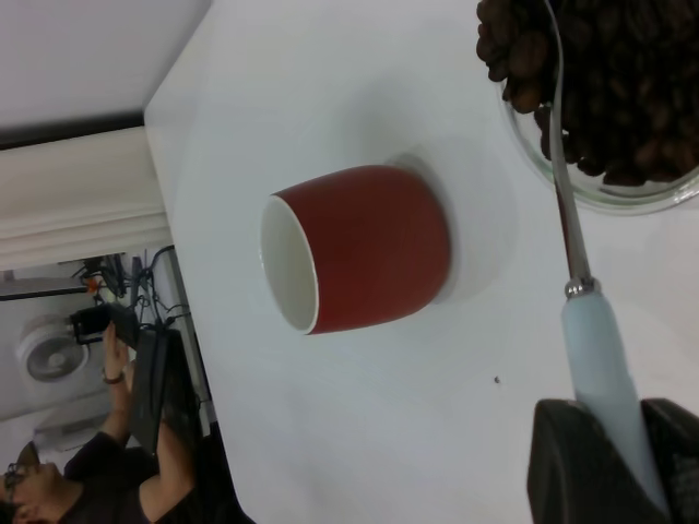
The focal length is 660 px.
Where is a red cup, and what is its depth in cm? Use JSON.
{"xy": [355, 239], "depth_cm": 33.8}
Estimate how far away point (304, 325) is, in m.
0.371
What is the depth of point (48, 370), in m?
2.456
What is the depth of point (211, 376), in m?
0.942
